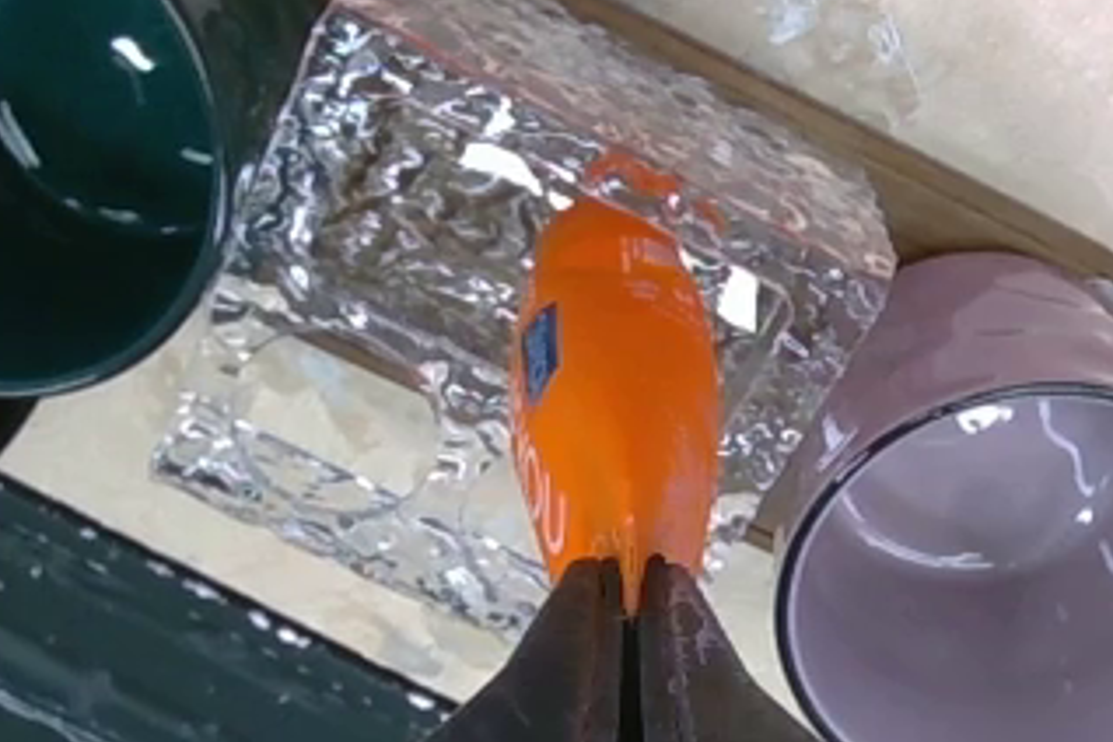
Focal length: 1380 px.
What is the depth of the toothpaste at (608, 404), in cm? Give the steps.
Physical size: about 2.5 cm
Edges: (512, 404), (719, 404)
Size in the image = 719 - 512 = 207 px
Depth = focal length * physical size / size in the image = 1380 * 2.5 / 207 = 16.7 cm
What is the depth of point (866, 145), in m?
0.30
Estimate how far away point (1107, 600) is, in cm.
28.9
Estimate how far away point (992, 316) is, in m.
0.25
